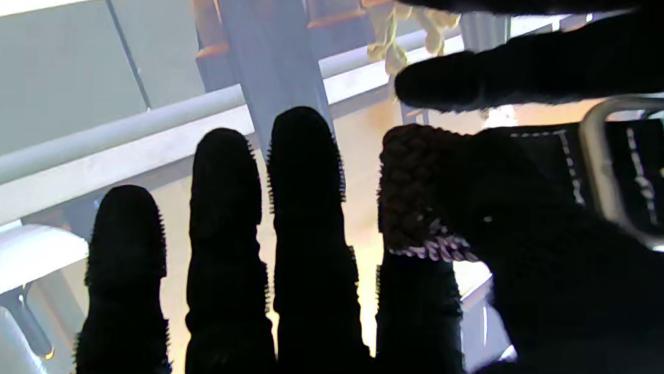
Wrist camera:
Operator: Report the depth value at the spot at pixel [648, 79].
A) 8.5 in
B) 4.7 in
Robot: B
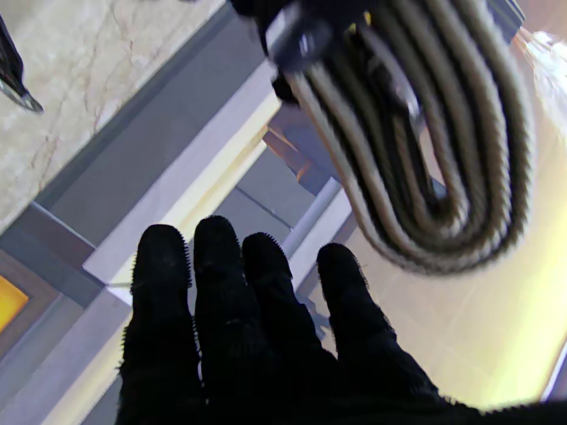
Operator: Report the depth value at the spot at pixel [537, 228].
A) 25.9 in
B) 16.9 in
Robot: B
